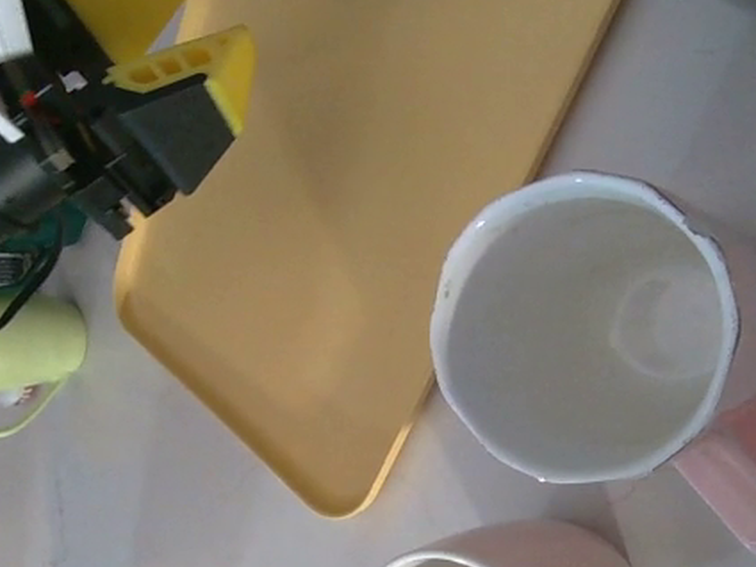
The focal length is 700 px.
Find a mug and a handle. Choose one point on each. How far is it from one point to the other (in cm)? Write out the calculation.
Mug: pixel (610, 336), depth: about 28.6 cm
Handle: pixel (744, 466), depth: about 17.2 cm
Gap in the image plane: about 4.3 cm
Depth gap = 28.6 - 17.2 = 11.4 cm
Straight-line distance = sqrt(gap in the image plane^2 + depth gap^2) = sqrt(4.3^2 + 11.4^2) = 12.2 cm
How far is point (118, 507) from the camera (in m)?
0.558
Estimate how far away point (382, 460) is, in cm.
36.8
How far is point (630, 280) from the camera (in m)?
0.277
